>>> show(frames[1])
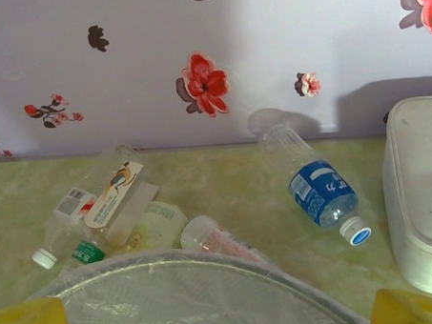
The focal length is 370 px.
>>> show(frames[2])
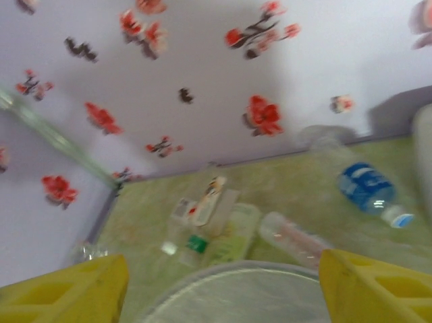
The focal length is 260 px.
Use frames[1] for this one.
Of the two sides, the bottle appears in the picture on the right.
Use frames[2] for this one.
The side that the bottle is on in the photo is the right.
